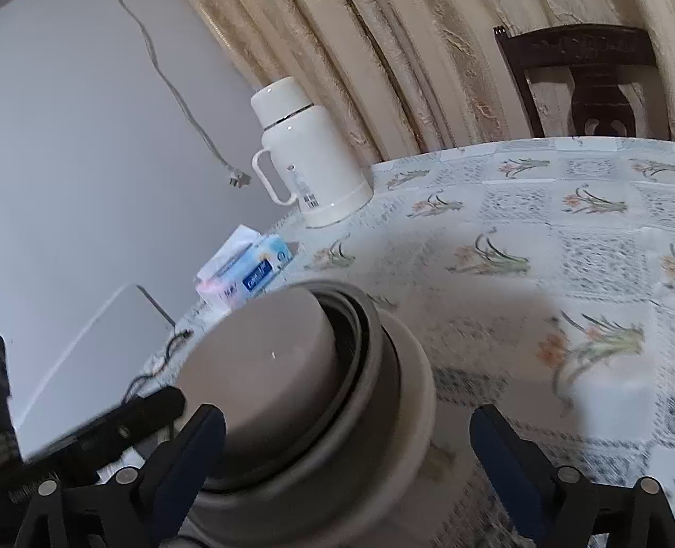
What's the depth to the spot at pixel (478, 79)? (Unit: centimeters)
64.1
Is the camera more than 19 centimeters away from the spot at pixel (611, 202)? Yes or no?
Yes.
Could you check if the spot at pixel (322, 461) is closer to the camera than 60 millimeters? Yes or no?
No.
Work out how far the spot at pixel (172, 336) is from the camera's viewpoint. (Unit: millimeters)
458
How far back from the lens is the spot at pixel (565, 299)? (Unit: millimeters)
196
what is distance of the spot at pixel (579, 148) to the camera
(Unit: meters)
0.354
